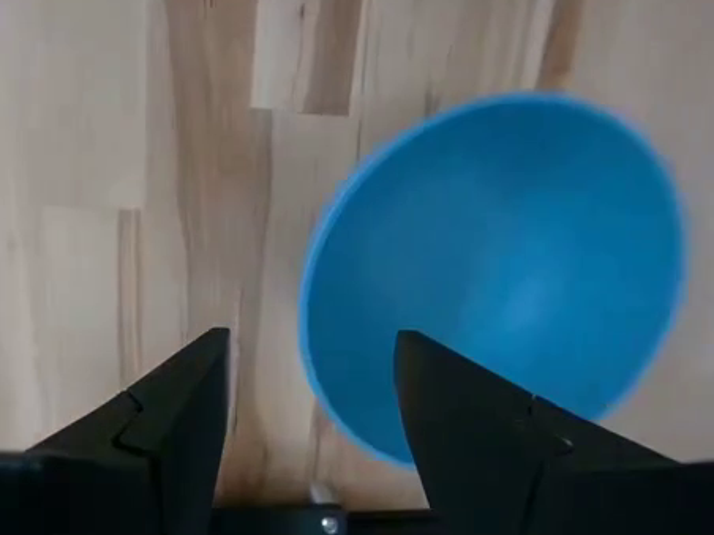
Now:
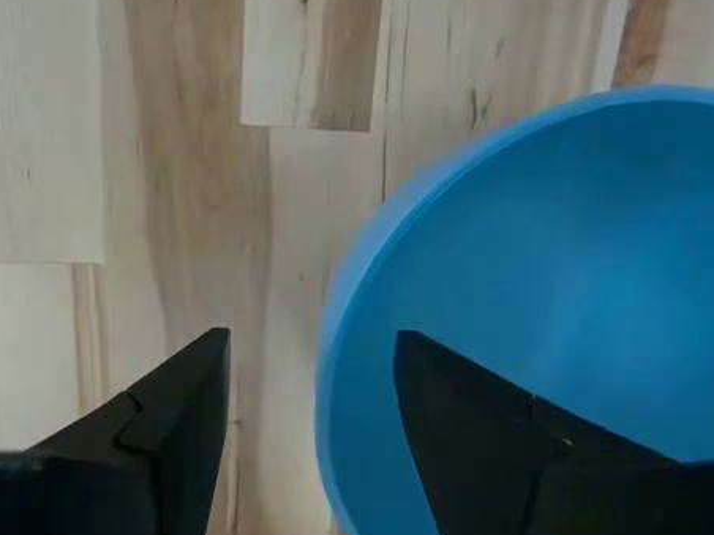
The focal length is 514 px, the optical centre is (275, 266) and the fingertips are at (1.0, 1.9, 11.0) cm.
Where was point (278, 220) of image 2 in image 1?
[276, 182]
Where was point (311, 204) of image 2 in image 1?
[302, 171]
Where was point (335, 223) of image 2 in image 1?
[320, 186]
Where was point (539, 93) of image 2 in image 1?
[479, 91]
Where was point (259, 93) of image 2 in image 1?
[266, 83]
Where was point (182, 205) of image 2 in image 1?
[204, 168]
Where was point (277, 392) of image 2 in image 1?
[270, 320]
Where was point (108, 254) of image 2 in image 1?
[146, 204]
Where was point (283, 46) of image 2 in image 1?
[285, 47]
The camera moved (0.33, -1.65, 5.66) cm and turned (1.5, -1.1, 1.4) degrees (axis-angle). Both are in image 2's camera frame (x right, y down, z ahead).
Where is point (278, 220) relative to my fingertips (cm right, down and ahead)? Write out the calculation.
Same point in image 1: (276, 182)
Lens distortion: small
Corrected for the turn = (276, 182) rotated by (-1.5, 1.1, -1.4) degrees = (284, 196)
Disparity in y = 196 - 220 = -24 px
Pixels from centre = 196 - 266 = -70 px
Depth = (focal length * move down - pixels from centre * move ahead) / disparity = (514 * (-1.65) - (-70) * 5.66) / (-24) = (-848.1 - (-396.2)) / (-24) = -451.9 / (-24) = 18.8 cm
Right of the camera = (x - centre x) * depth / focal length = (278 - 275) * 18.8 / 514 = 0.1 cm
Down from the camera = (y - centre y) * depth / focal length = (220 - 266) * 18.8 / 514 = -1.7 cm
Offset = (right, down, depth) - fingertips = (0.1, -1.7, 18.8) - (1.0, 1.9, 11.0) = (-0.9, -3.6, 7.8) cm
If I closed now, would that point be between the fingertips? no
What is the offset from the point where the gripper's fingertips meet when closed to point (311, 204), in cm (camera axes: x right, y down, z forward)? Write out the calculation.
Same point in image 1: (302, 171)
Lens distortion: small
Corrected for the turn = (302, 171) rotated by (-1.5, 1.1, -1.4) degrees = (310, 184)
Disparity in y = 184 - 204 = -20 px
Pixels from centre = 184 - 266 = -82 px
Depth = (focal length * move down - pixels from centre * move ahead) / disparity = (514 * (-1.65) - (-82) * 5.66) / (-20) = (-848.1 - (-464.12)) / (-20) = -383.98 / (-20) = 19.2 cm
Right of the camera = (x - centre x) * depth / focal length = (311 - 275) * 19.2 / 514 = 1.3 cm
Down from the camera = (y - centre y) * depth / focal length = (204 - 266) * 19.2 / 514 = -2.3 cm
Offset = (right, down, depth) - fingertips = (1.3, -2.3, 19.2) - (1.0, 1.9, 11.0) = (0.3, -4.2, 8.2) cm
If I closed now, would that point be between the fingertips? no
